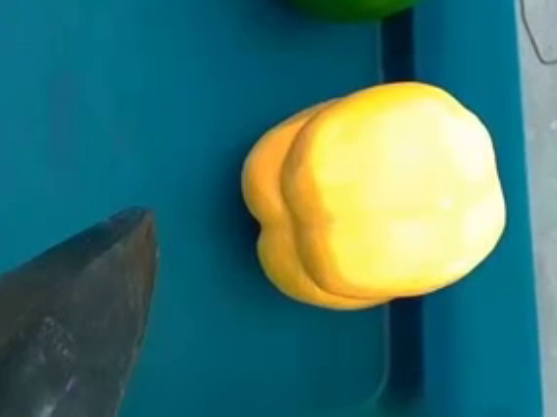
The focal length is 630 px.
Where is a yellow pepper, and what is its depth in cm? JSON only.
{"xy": [371, 176], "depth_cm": 18.8}
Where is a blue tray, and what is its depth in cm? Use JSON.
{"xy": [150, 57], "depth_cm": 22.0}
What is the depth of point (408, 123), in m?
0.197
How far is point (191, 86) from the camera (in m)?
0.228
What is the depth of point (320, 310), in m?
0.248
